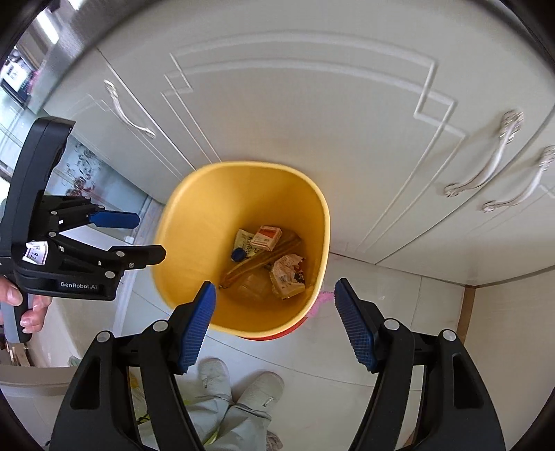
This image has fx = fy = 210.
Distance of the box near 266,238 from the lens (cm)? Round it. Leave out the unit.
=> 42
Range to pixel 133,101 (cm)? Round it. Leave out the unit.
=> 20
Could you tell me how far apart pixel 318,126 and the box near 266,238 really are (cm)? Round it. Leave out the unit.
=> 28
What's the distance from my viewpoint to pixel 257,288 (cm)? Round it. Leave out the unit.
=> 40
From the camera, how far is pixel 318,126 (cm)? Round it. Leave out the unit.
=> 18
